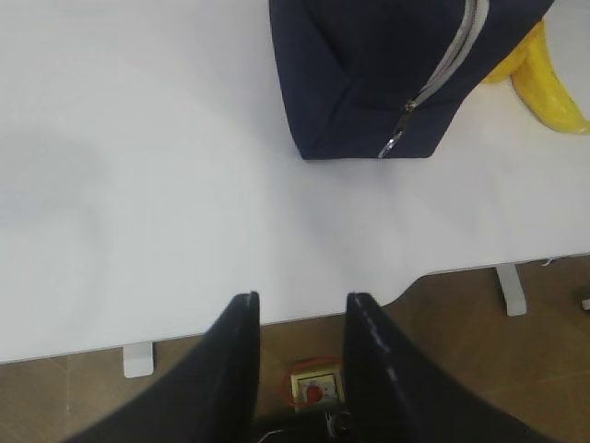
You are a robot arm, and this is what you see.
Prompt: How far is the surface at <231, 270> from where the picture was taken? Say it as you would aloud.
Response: forty centimetres

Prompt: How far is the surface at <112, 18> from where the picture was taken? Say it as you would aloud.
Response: forty-seven centimetres

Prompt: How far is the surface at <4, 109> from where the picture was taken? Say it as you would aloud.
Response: forty-one centimetres

